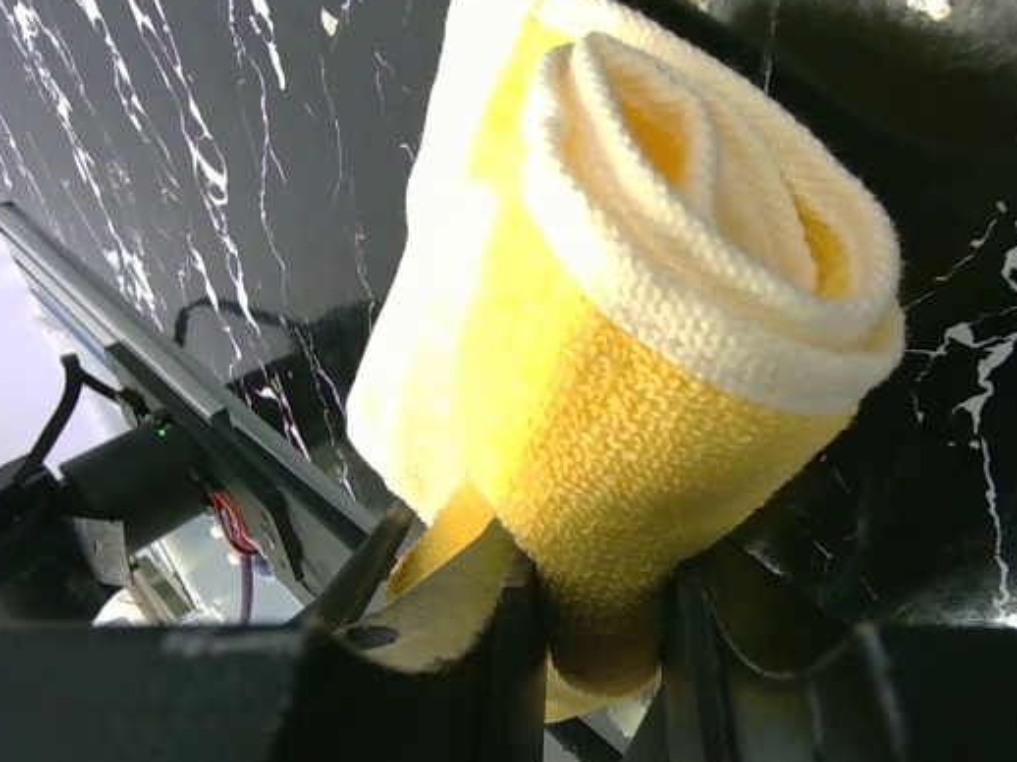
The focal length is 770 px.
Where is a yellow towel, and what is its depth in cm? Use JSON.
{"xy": [627, 305], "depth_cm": 8.5}
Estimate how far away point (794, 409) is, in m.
0.09
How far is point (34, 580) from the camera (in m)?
0.37
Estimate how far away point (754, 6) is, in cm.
10.5
